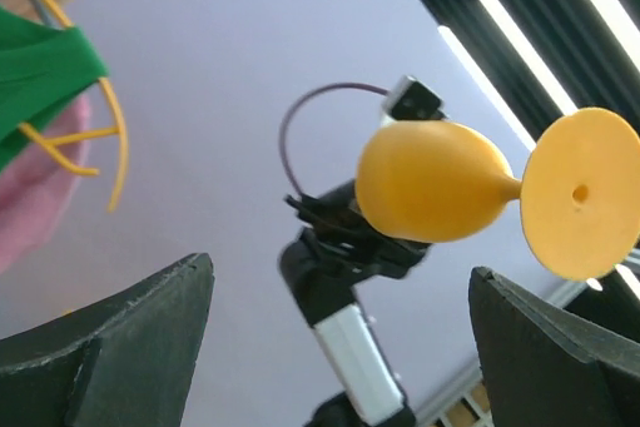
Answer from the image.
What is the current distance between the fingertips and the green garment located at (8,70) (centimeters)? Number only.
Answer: 35.5
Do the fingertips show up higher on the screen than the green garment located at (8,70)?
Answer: no
